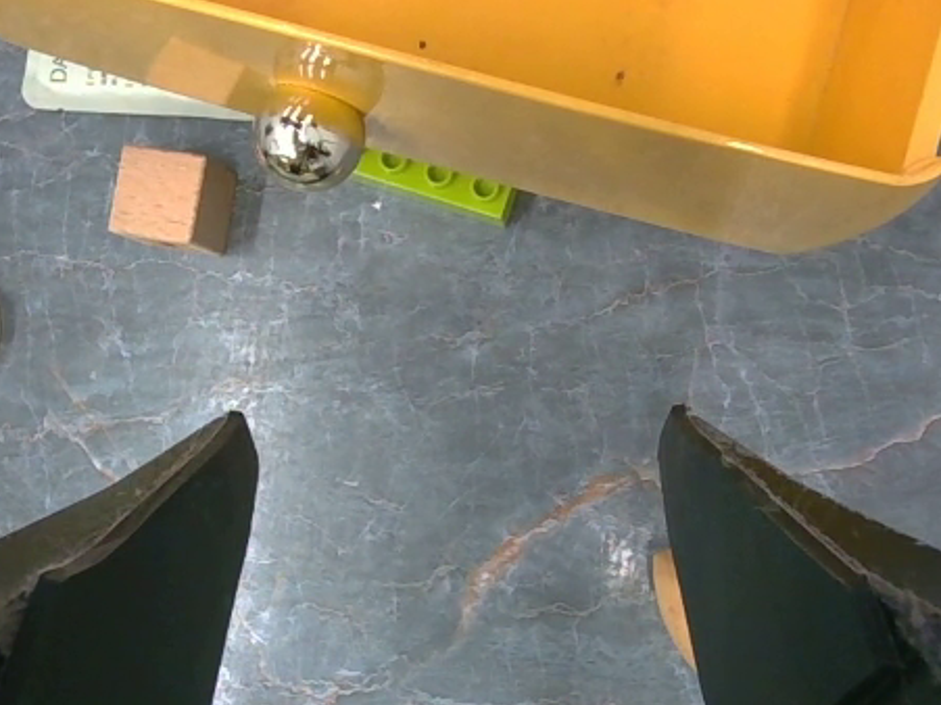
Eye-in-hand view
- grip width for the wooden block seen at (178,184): 4 centimetres
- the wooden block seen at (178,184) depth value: 30 centimetres
